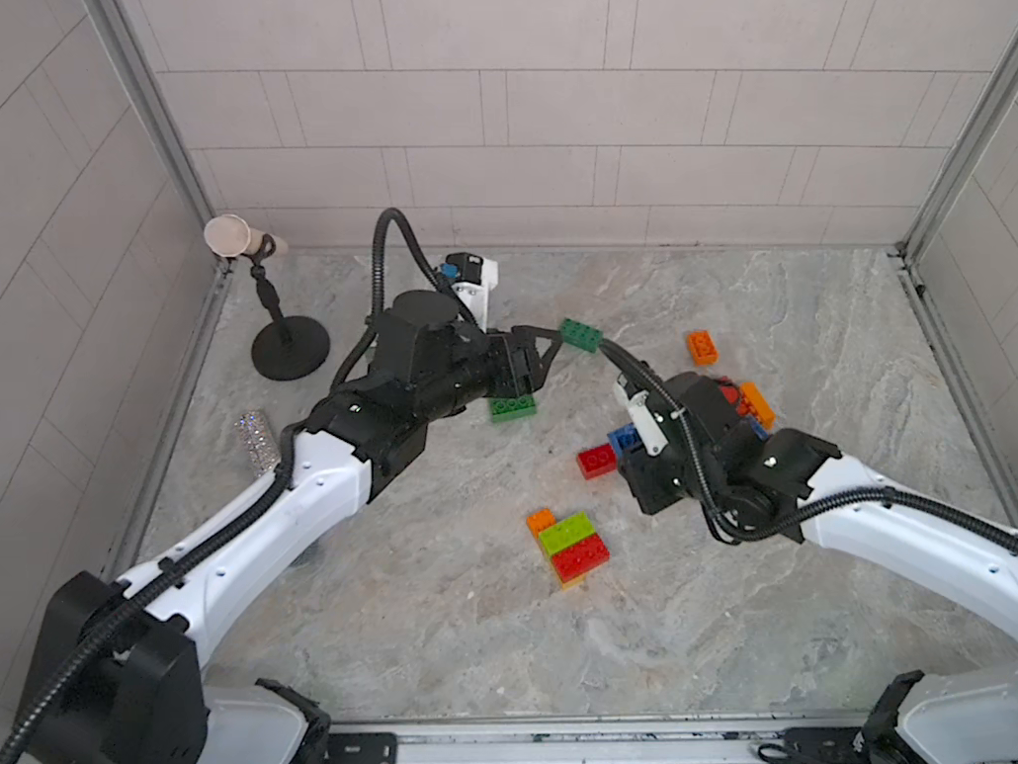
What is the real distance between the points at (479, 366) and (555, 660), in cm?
36.9
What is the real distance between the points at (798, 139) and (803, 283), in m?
0.228
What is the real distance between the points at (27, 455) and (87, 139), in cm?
38.4
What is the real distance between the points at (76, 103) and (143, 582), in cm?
67.2
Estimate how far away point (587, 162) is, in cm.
112.8
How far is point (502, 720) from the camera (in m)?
0.779
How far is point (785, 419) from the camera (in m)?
1.006
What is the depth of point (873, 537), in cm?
52.4
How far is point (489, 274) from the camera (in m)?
0.719
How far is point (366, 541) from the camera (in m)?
0.890
